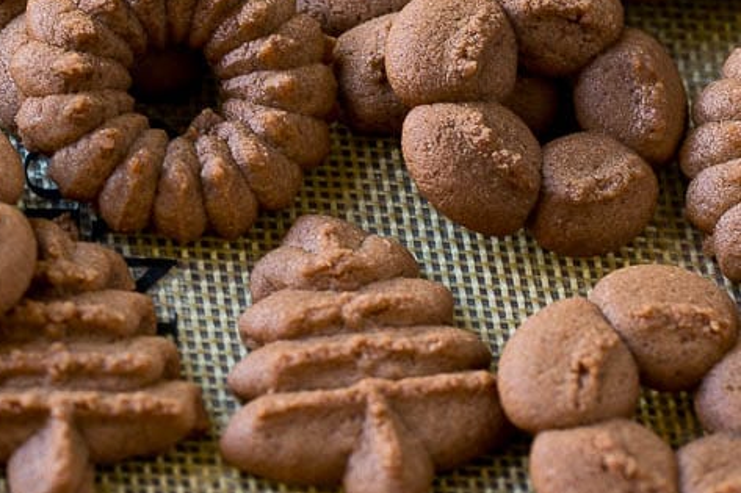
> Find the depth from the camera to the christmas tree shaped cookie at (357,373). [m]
Looks like 0.386 m.
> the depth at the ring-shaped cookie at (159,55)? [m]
The camera is 0.410 m from the ring-shaped cookie at (159,55).
